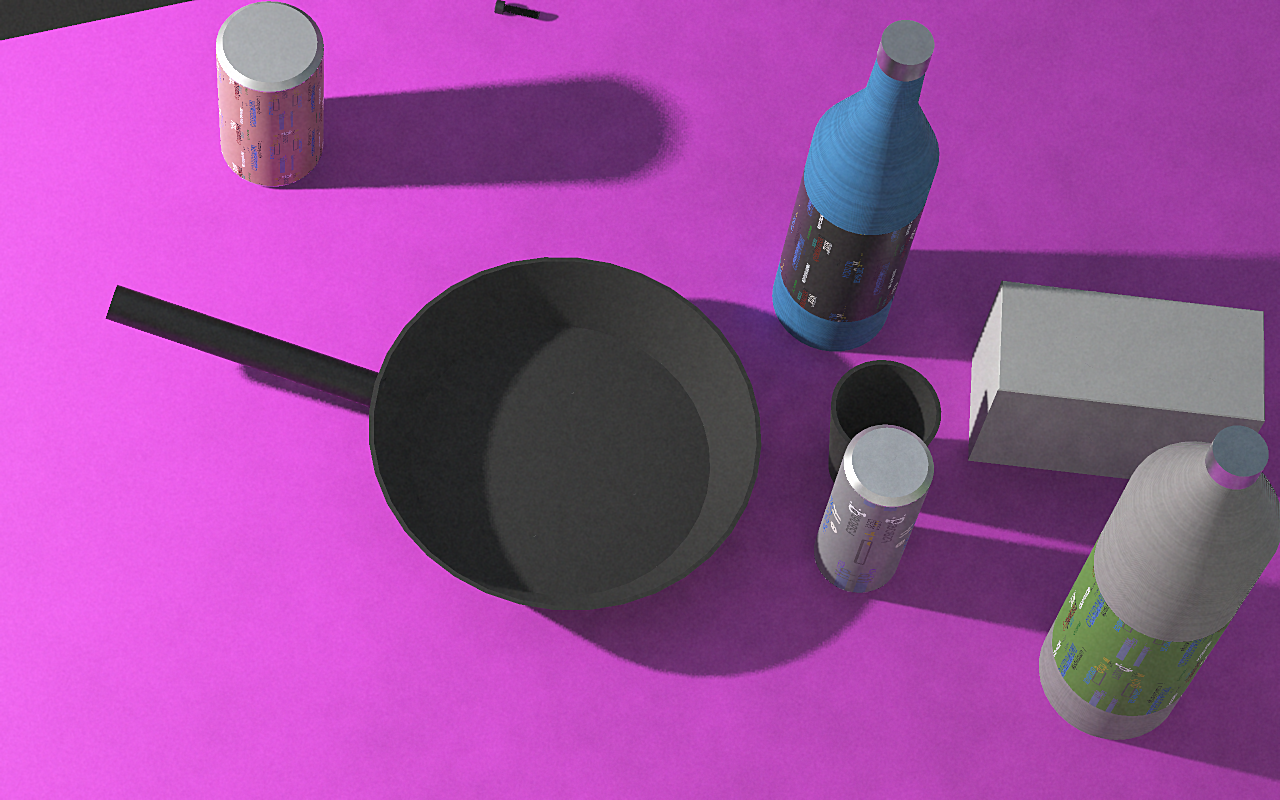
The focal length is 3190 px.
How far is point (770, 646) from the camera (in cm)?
194.0
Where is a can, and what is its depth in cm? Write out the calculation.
Pixel: (873, 508)
Edges: (831, 492), (913, 525)
Apparent size = √((913 − 831)² + (525 − 492)²) = 88 px
Physical size ≈ 5.2 cm
Distance = focal length × physical size / apparent size = 3190 × 5.2 / 88 = 188.5 cm
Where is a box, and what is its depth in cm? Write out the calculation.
Pixel: (1108, 378)
Edges: (972, 369), (1264, 402)
Apparent size = √((1264 − 972)² + (402 − 369)²) = 294 px
Physical size ≈ 18.4 cm
Distance = focal length × physical size / apparent size = 3190 × 18.4 / 294 = 199.6 cm
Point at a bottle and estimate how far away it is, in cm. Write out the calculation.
Pixel: (1161, 584)
Edges: (1099, 536), (1229, 621)
Apparent size = √((1229 − 1099)² + (621 − 536)²) = 155 px
Physical size ≈ 8.6 cm
Distance = focal length × physical size / apparent size = 3190 × 8.6 / 155 = 177.0 cm
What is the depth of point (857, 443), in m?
1.857
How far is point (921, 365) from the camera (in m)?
2.037
